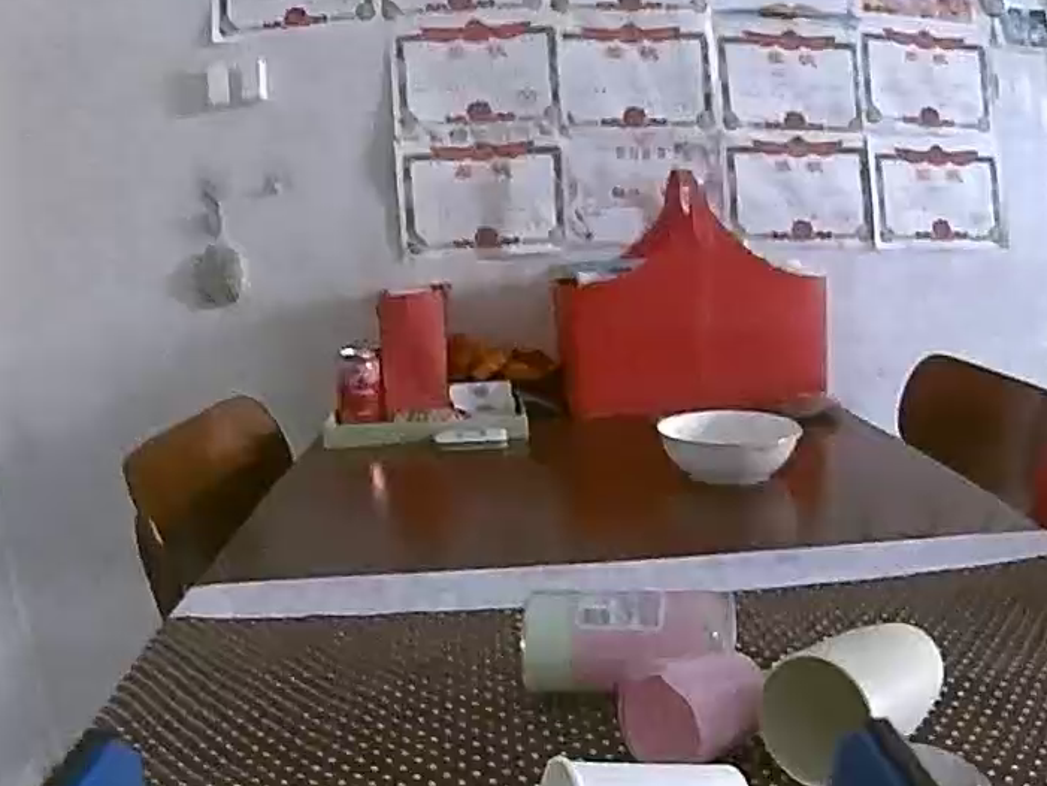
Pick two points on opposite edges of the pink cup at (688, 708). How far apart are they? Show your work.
Actual size ≈ 8.0 cm
Edges: (619, 714), (759, 702)
Size in pixels = √((759 − 619)² + (714 − 702)²) = 141 px
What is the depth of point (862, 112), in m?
1.427
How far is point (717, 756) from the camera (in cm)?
48.7
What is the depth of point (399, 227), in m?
1.491
